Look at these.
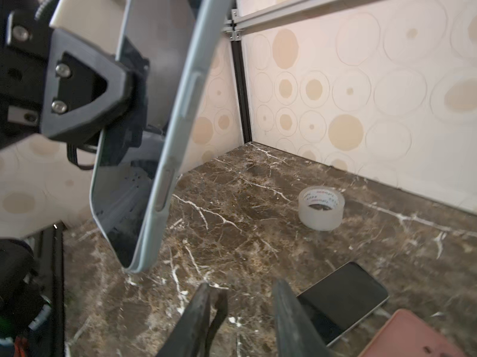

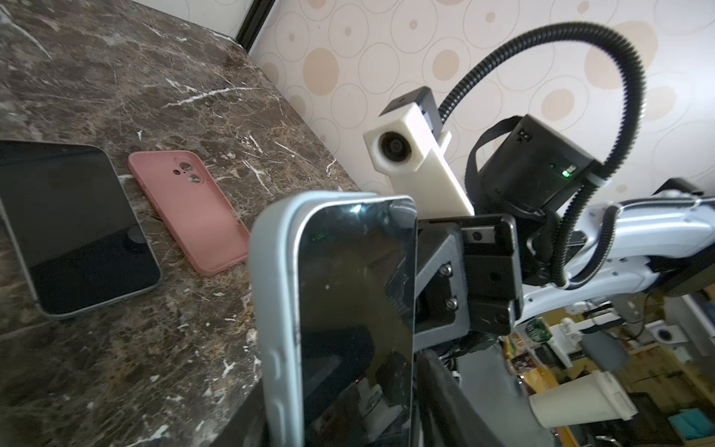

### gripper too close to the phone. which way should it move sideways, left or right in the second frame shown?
Right.

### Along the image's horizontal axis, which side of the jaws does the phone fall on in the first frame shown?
Right.

